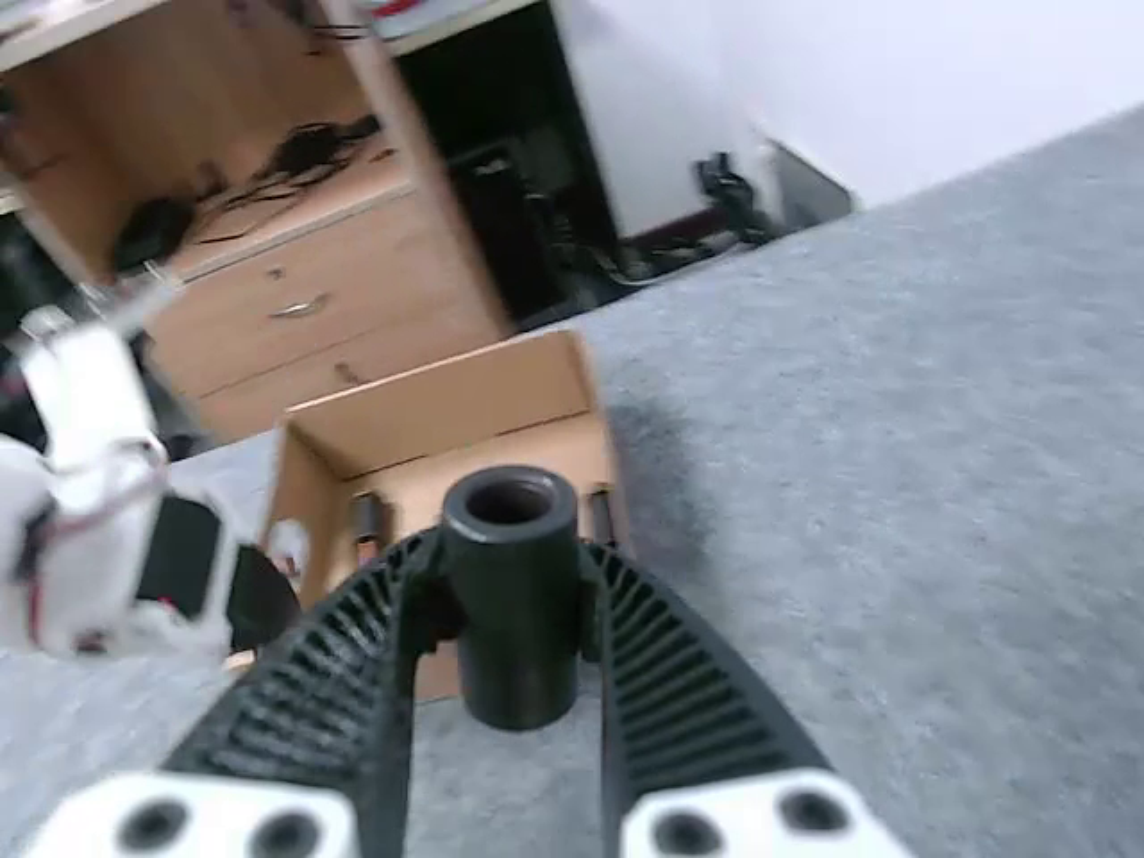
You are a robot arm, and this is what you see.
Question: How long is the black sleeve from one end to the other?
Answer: roughly 4.3 cm

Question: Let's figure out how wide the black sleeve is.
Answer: roughly 1.8 cm

